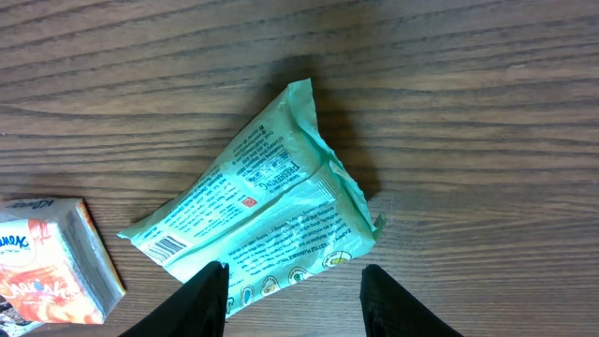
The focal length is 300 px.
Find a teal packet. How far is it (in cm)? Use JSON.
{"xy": [262, 211], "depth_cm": 12.6}
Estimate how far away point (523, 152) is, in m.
0.131
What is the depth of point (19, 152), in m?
0.155
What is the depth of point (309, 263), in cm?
13.0
